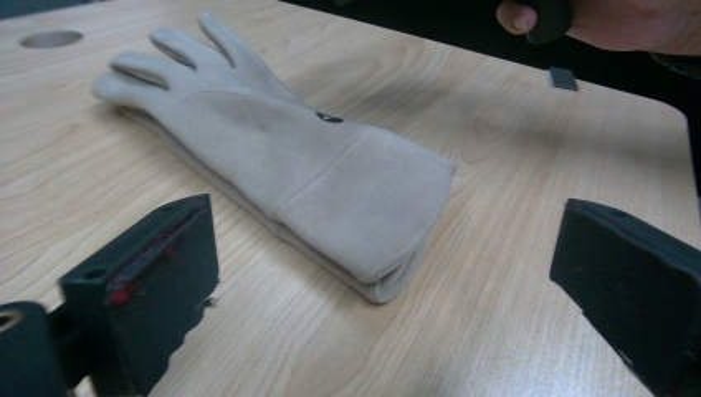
What's the range from the camera to the glove located at (x=273, y=156)?

17.9 cm

Give me the range from the camera to pixel (x=70, y=23).

37.1 cm

Which has the lower depth value, pixel (x=460, y=176) or pixel (x=529, y=123)?

pixel (x=460, y=176)

Estimate the camera's range to pixel (x=534, y=232).

18.6 cm

In the actual world, pixel (x=460, y=176) is how far from the glove located at (x=273, y=156)?

11.2 cm

